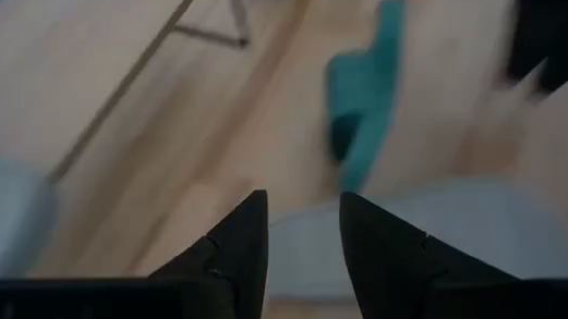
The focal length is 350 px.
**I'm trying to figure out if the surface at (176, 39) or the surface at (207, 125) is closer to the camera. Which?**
The surface at (207, 125)

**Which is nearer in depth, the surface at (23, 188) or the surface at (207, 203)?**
The surface at (23, 188)

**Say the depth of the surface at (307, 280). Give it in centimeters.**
30.9 centimetres

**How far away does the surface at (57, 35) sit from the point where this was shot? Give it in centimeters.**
32.6 centimetres

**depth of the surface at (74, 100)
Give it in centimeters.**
28.7 centimetres

